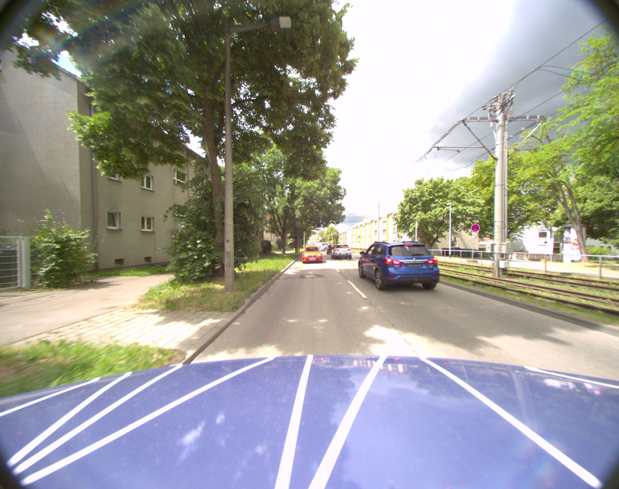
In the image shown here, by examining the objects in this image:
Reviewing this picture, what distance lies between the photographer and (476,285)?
915 centimetres

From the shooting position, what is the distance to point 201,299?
5.85m

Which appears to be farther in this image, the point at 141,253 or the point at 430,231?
the point at 430,231

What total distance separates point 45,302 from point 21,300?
3.42ft

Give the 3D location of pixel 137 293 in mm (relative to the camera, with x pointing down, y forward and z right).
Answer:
(1543, 7238, -5774)

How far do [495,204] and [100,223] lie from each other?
63.9ft

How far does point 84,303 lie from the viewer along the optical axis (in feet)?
19.6

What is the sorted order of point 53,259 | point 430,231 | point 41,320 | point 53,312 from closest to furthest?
point 41,320 < point 53,312 < point 53,259 < point 430,231

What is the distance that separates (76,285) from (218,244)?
17.8 feet

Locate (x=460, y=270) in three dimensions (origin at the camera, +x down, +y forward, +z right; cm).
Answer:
(139, 1266, 872)

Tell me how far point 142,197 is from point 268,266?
9.02m

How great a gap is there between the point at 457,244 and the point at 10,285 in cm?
4581

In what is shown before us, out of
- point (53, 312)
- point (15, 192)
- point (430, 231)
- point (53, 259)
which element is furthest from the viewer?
point (430, 231)

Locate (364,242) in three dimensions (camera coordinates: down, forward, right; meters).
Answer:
(-1.28, 69.04, 17.14)

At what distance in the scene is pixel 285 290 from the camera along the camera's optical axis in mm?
8129

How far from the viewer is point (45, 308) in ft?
18.4

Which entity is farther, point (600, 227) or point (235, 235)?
point (600, 227)

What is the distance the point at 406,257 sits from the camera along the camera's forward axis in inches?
274

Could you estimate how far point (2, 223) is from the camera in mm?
10875

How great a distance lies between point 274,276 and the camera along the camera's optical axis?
34.5 feet

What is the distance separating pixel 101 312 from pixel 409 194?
35.2 meters

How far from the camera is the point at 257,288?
7.47 m

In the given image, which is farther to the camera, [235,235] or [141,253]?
[141,253]
